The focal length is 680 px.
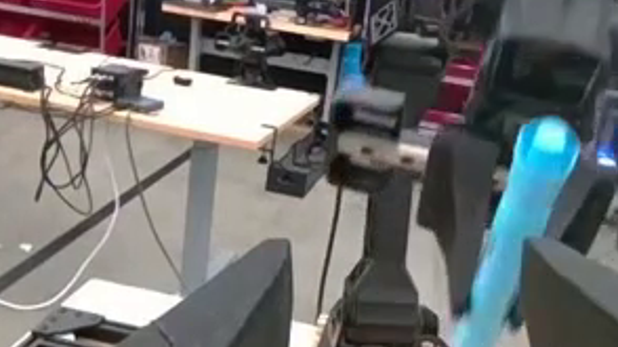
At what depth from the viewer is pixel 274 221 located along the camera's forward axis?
3.29 meters

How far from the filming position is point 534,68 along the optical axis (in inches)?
11.73

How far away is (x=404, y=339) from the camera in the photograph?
69.8 centimetres

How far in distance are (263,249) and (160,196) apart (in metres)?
3.38

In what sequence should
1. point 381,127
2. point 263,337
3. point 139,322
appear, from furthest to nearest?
point 139,322, point 381,127, point 263,337

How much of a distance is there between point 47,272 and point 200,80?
93.7cm

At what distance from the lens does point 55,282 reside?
8.485 feet

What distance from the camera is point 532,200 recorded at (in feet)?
0.80

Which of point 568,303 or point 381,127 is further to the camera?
point 381,127

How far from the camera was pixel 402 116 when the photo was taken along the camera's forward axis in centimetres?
32.8

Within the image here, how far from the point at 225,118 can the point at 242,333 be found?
204.1 cm

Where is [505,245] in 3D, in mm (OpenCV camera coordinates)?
(74, 27, 253)

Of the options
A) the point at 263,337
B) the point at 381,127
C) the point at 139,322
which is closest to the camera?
the point at 263,337

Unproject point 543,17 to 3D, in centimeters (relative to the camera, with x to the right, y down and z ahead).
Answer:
(10.4, -6.9, 29.4)

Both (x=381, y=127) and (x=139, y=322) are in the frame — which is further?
(x=139, y=322)

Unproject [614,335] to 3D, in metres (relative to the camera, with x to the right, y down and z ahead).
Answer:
(0.035, 0.018, 0.075)

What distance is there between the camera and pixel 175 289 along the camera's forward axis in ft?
8.72

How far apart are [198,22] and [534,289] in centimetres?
473.7

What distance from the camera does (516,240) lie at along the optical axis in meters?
0.25

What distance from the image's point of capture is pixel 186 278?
2532 millimetres

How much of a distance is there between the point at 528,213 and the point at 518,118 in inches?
2.99

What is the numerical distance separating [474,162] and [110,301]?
0.71m
